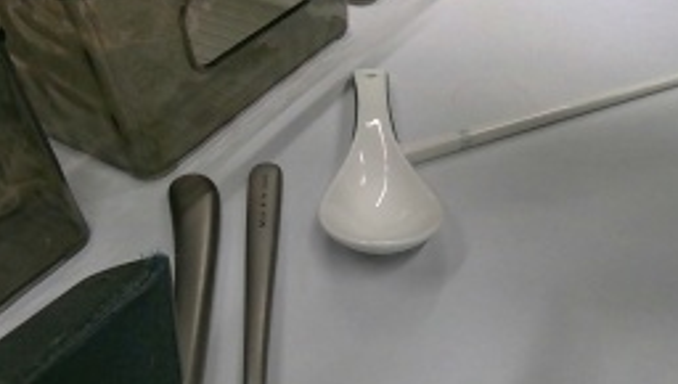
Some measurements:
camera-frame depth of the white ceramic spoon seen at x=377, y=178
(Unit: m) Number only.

0.225

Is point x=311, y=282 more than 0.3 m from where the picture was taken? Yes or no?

no

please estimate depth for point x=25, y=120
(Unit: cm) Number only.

18.4

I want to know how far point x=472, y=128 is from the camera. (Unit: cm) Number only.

25.3

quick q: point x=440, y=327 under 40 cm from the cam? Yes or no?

yes

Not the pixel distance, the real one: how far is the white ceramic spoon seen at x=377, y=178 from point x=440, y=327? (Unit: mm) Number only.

67

